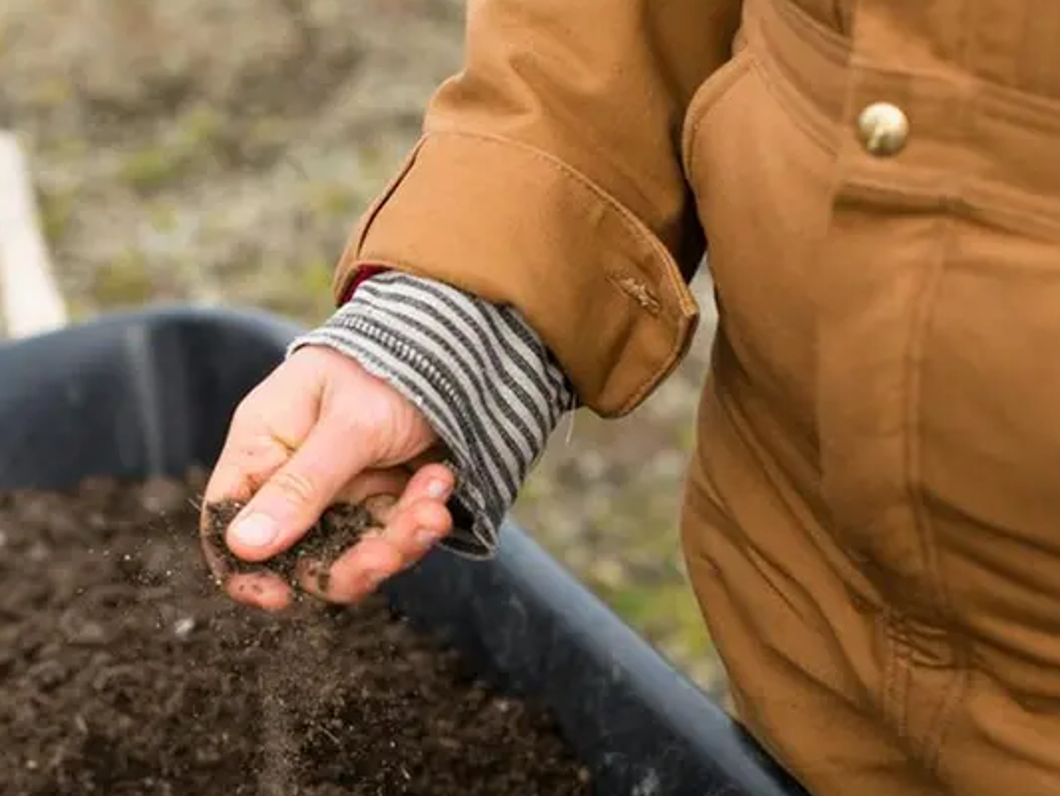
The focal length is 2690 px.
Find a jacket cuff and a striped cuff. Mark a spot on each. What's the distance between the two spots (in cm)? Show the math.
Jacket cuff: at (533, 259), depth ~ 109.1 cm
Striped cuff: at (460, 387), depth ~ 107.7 cm
Offset across the image ~ 6.0 cm
Depth offset = 109.1 - 107.7 = 1.4 cm
Distance = sqrt(offset across the image**2 + depth offset**2) = sqrt(6.0**2 + 1.4**2) = 6.2 cm
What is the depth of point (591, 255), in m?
1.105
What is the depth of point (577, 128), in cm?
111.3
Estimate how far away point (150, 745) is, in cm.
134.6
